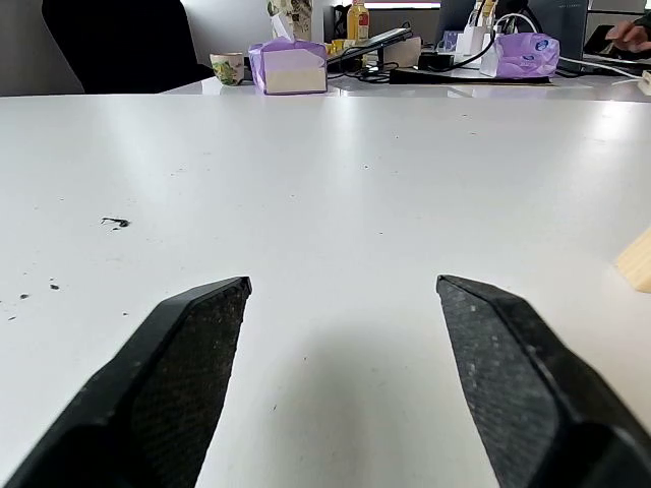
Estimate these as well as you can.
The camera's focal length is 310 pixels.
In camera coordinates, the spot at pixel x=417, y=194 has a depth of 207 millimeters.
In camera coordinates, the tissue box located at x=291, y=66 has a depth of 480 millimeters.
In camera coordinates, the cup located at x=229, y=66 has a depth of 577 millimeters.
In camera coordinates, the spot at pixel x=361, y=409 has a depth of 90 millimeters.
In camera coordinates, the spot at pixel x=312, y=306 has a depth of 123 millimeters.
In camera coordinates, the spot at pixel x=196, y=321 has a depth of 68 millimeters.
